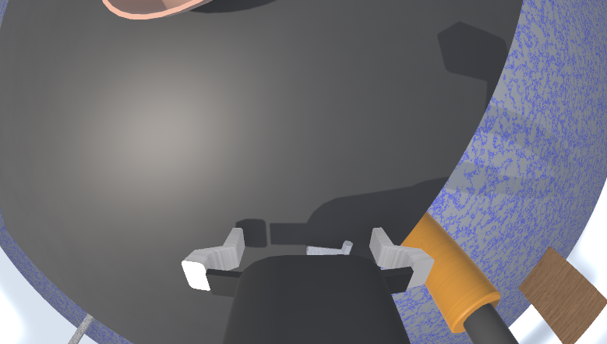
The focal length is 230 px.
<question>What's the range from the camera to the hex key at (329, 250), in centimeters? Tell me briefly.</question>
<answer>It's 17.1 centimeters away.</answer>
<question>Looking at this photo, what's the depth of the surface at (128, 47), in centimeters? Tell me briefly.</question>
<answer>Around 11.6 centimeters.</answer>
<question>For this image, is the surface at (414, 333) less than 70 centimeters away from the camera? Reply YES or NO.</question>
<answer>NO</answer>
